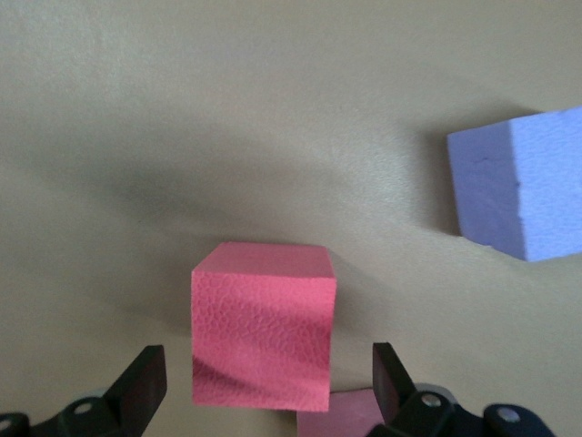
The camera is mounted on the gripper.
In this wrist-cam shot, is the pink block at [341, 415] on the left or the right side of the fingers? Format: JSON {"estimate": "right"}
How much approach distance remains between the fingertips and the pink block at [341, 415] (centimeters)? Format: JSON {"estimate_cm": 2.2}
